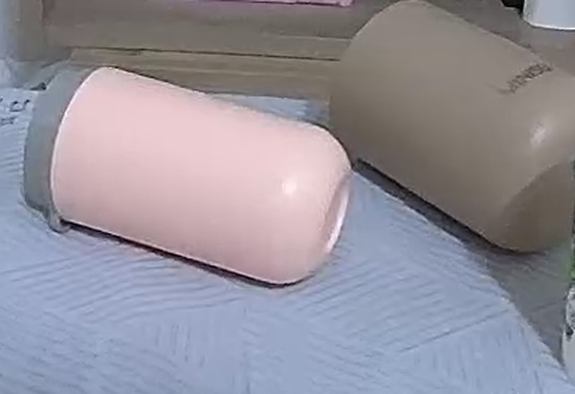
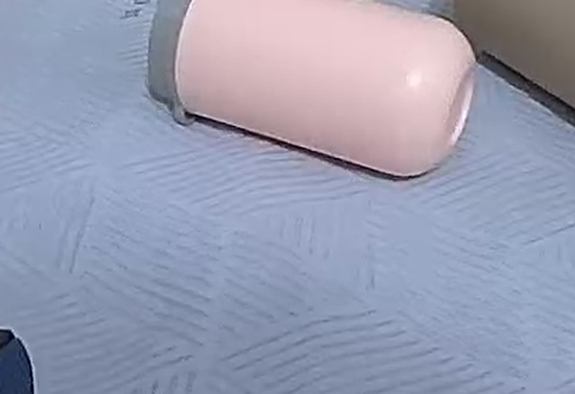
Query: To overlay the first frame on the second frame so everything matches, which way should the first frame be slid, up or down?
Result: up
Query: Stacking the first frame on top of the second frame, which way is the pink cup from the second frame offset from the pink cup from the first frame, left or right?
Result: right
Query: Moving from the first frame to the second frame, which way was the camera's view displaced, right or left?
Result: left
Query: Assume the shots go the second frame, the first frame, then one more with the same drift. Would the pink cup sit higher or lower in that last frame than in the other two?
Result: lower
